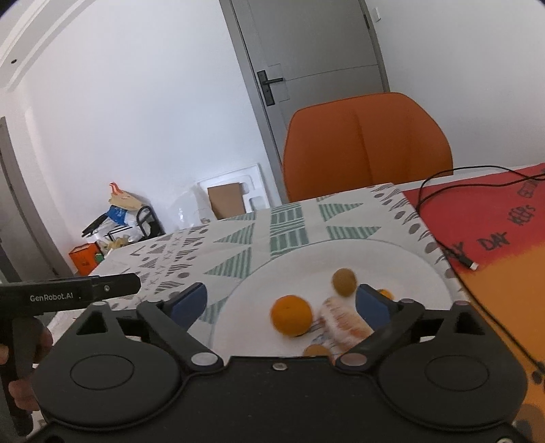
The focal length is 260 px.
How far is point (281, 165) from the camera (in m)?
1.636
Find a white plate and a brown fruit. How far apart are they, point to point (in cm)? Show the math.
White plate: pixel (243, 331), depth ≈ 21.8 cm
Brown fruit: pixel (343, 280), depth ≈ 23.7 cm
Gap in the image plane ≈ 10.5 cm
Depth gap = 23.7 − 21.8 = 1.9 cm
Total distance = √(gap in the image plane² + depth gap²) = √(10.5² + 1.9²) = 10.7 cm
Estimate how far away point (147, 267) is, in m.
0.421
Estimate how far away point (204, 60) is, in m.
1.310
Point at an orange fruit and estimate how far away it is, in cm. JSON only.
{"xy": [290, 311], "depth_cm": 21.5}
